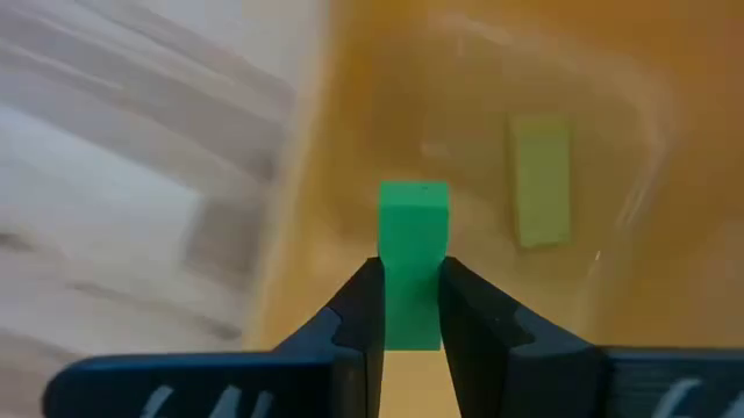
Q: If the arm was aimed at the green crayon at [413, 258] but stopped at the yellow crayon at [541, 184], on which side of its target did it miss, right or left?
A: right
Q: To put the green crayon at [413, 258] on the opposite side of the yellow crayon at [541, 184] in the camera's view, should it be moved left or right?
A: right
